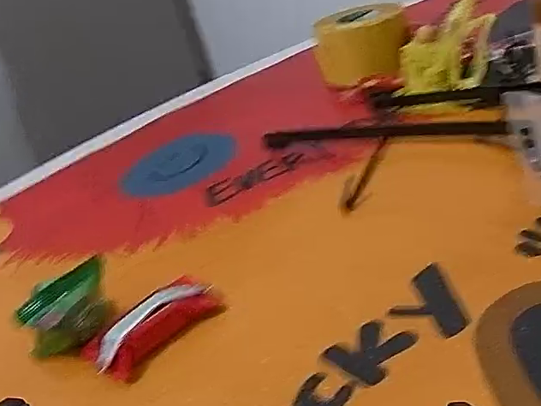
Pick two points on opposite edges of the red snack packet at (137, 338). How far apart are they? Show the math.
Actual size ≈ 6.9 cm
Endpoints: (98, 369), (206, 285)
Size in the image = √((206 - 98)² + (369 - 285)²) = 137 px
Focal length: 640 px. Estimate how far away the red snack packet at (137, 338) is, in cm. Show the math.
Distance from the camera = focal length × actual size / size in the image = 640 × 6.9 / 137 = 32.2 cm
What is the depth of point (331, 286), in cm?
31.9
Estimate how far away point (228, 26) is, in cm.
179.6
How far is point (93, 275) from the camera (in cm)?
31.8
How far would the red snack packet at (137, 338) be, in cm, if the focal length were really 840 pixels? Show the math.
Distance from the camera = focal length × actual size / size in the image = 840 × 6.9 / 137 = 42.3 cm
